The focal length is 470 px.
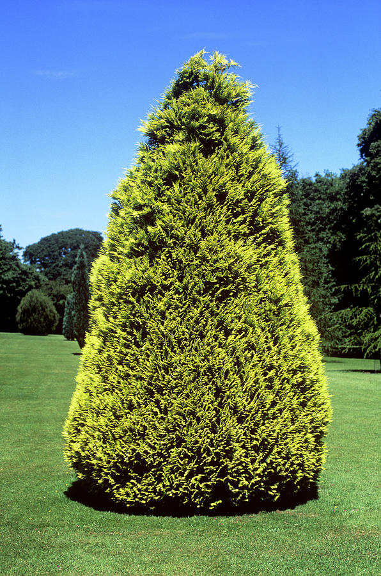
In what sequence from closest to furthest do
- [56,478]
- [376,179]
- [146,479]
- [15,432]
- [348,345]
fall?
[146,479] → [56,478] → [15,432] → [348,345] → [376,179]

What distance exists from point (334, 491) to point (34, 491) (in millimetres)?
4063

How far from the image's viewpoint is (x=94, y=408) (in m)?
5.63

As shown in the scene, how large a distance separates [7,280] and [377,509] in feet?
199

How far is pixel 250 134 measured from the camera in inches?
242

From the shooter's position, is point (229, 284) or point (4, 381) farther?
point (4, 381)

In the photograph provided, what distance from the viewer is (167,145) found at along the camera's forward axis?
5930mm

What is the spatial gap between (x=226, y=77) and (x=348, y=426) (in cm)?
860

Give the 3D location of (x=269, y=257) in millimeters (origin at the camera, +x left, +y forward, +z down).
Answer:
(-985, 5891, -379)

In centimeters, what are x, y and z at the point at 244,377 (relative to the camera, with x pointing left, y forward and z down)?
(-62, 543, 103)

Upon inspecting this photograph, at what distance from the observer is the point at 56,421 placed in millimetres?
11555

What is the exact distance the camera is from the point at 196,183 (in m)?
5.75

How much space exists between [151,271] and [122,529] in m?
2.84

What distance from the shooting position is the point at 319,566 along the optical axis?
4281 millimetres

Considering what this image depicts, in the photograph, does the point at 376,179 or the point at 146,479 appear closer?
the point at 146,479

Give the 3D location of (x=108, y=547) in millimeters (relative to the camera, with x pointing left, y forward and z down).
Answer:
(793, 4594, 2522)

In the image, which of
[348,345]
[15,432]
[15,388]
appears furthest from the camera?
[348,345]

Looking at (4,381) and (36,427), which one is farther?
(4,381)

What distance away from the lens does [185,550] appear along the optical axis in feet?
14.9

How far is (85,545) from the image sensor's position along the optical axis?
183 inches

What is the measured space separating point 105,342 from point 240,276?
6.02 feet

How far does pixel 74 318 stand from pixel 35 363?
12503 millimetres

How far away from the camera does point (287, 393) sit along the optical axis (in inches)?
221
